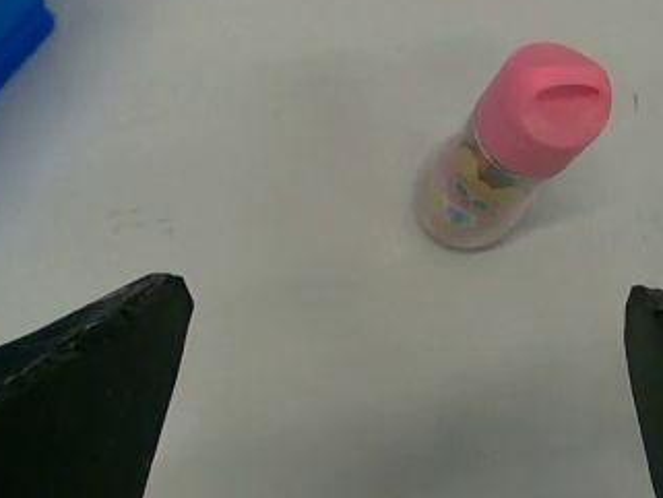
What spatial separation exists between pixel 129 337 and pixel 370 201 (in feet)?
0.842

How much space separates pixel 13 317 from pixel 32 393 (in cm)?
25.6

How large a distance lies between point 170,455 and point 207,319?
5.6cm

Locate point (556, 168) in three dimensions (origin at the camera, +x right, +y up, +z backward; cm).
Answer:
(8.2, 2.9, -28.6)

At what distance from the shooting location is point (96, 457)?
120 millimetres

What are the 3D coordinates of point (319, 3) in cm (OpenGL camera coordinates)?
(-0.6, 12.3, -40.6)

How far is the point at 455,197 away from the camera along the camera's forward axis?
0.334m

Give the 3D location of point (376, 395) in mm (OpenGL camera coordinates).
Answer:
(20, -63, -355)

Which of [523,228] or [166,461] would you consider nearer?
[166,461]

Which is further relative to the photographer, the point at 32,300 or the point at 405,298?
the point at 405,298

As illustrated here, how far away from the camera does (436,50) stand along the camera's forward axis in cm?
41.0

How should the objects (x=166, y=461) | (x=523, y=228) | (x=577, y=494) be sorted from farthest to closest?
(x=523, y=228)
(x=577, y=494)
(x=166, y=461)

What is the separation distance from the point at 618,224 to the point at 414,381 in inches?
5.34

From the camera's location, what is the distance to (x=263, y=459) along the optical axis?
0.340 meters

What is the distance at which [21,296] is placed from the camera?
34.4 cm

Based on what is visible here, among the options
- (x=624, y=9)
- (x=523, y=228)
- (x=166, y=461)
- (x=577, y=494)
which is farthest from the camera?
(x=624, y=9)

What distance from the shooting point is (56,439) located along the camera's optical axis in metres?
0.108

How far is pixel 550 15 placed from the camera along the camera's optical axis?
42.9 cm

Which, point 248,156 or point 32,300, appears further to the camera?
point 248,156

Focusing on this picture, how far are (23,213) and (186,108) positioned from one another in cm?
8.3

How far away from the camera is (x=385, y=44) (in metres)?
0.406

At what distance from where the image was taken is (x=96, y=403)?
0.120 m

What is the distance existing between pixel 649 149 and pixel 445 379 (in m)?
0.171
